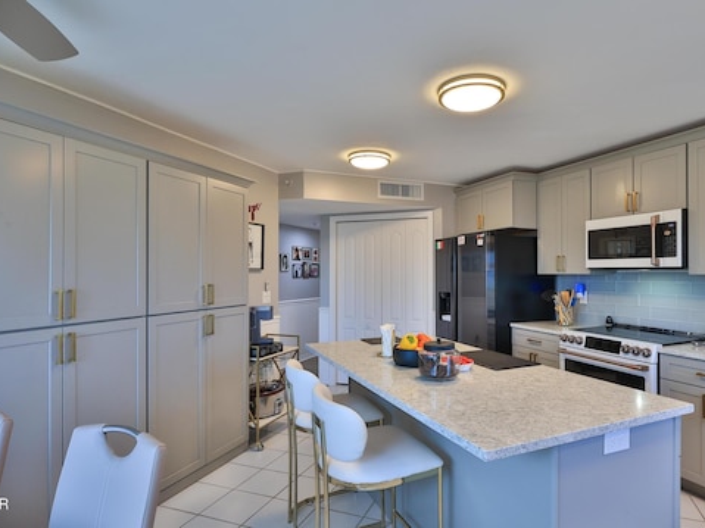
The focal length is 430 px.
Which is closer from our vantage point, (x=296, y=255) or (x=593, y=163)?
(x=593, y=163)

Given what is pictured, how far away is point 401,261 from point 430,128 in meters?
2.05

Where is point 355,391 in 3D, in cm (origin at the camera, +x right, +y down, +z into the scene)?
(3, 87, 291)

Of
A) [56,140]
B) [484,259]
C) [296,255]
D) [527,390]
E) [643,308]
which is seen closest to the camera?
[527,390]

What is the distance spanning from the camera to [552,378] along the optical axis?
1.88 meters

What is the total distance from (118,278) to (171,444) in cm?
106

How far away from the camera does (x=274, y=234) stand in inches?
163

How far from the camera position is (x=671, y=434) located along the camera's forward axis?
1.47 m

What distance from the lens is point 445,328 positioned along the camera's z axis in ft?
14.4

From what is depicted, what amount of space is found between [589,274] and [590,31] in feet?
7.76

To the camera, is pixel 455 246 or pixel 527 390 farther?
pixel 455 246

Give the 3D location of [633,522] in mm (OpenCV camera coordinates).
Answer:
(952, 875, 1388)

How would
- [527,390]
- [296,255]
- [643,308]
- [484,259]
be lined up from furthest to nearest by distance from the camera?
[296,255], [484,259], [643,308], [527,390]

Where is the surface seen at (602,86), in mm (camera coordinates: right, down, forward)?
(1309, -930, 2154)

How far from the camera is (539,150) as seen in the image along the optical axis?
10.9 feet

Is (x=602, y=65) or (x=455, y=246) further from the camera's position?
(x=455, y=246)

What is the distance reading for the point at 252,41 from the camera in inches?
73.0

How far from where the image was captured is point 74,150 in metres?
2.19

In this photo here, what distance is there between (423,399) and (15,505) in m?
1.84

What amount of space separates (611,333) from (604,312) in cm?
65

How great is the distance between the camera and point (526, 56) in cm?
189

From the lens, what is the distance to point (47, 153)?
208 cm

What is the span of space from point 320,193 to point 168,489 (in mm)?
2636
